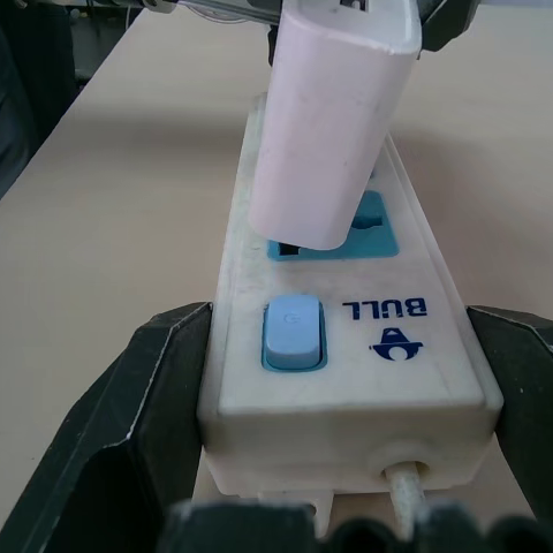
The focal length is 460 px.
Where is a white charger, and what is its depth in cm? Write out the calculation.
Position in the image: (333, 121)
Opposite edges: (265, 108), (387, 129)
Apparent size = sqrt((387 - 265)^2 + (129 - 108)^2) = 124 px
True size ≈ 2.3 cm
Distance = focal length * true size / apparent size = 460 * 2.3 / 124 = 8.5 cm
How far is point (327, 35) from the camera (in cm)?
7.2
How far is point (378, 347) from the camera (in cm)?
8.7
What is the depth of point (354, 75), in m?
0.075
